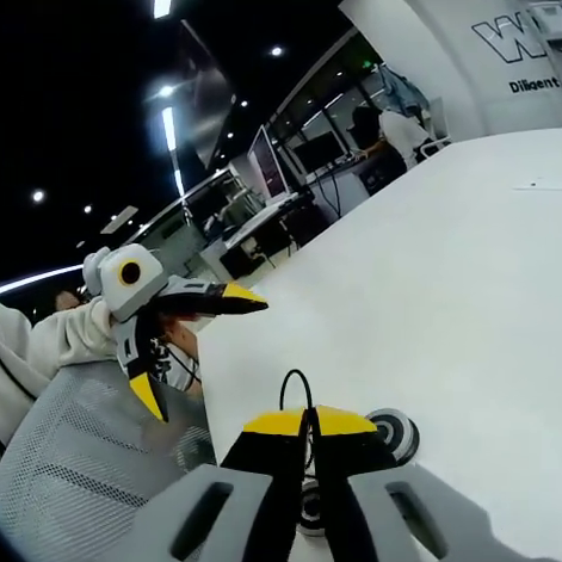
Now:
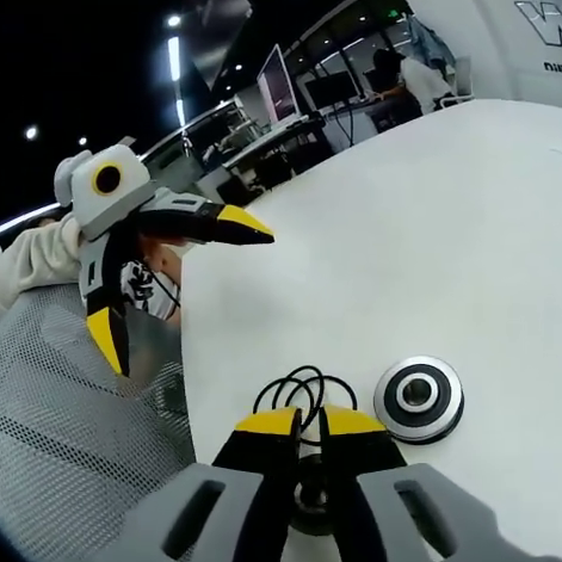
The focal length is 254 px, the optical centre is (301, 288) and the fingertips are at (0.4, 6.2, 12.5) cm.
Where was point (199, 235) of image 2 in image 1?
[210, 310]
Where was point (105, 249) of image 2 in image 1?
[135, 328]
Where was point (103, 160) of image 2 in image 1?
[125, 257]
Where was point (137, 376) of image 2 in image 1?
[164, 437]
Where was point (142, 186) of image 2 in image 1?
[158, 276]
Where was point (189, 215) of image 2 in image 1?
[199, 296]
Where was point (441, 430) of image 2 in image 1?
[400, 458]
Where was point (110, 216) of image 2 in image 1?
[135, 302]
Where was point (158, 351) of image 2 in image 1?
[182, 415]
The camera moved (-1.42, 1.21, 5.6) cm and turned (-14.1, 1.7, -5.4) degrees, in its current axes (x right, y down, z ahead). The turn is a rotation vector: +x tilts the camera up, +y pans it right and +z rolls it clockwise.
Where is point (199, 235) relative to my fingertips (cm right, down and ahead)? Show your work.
Same point in image 1: (210, 310)
Lens distortion: too large to triangulate
Depth ≈ 19.5 cm
Right of the camera ≈ -8.4 cm
Down from the camera ≈ -4.4 cm
From the fingertips = (right, down, depth) - fingertips = (-8.4, -4.4, 19.5) - (0.4, 6.2, 12.5) = (-8.8, -10.6, 7.0) cm
Between the fingers? no
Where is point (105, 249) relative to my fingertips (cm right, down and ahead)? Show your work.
Same point in image 1: (135, 328)
Lens distortion: too large to triangulate
Depth ≈ 15.9 cm
Right of the camera ≈ -15.9 cm
Down from the camera ≈ -3.2 cm
From the fingertips = (right, down, depth) - fingertips = (-15.9, -3.2, 15.9) - (0.4, 6.2, 12.5) = (-16.3, -9.4, 3.4) cm
Between the fingers? no
